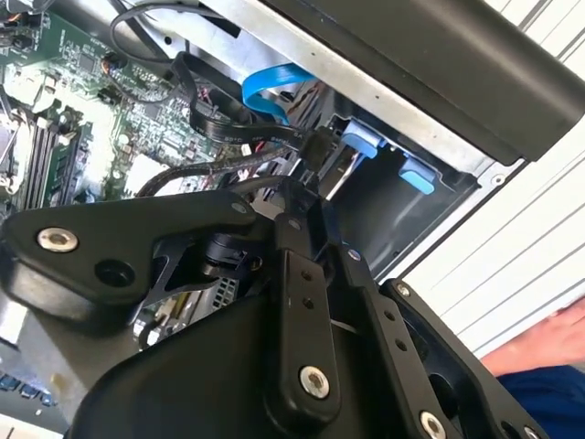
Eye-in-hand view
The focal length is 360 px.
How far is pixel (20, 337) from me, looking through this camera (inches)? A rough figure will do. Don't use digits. Three inches.
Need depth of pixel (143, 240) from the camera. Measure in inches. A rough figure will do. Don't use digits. Three inches.
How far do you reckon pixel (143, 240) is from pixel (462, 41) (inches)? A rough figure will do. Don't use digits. Five inches.
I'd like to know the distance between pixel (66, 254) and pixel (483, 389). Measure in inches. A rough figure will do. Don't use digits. Four inches.
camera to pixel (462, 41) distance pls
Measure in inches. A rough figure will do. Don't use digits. Five inches.
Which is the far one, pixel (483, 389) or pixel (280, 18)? Pixel (280, 18).
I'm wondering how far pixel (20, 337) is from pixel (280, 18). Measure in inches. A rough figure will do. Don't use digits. Five inches.
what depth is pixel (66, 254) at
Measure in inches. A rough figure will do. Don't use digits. Three inches.
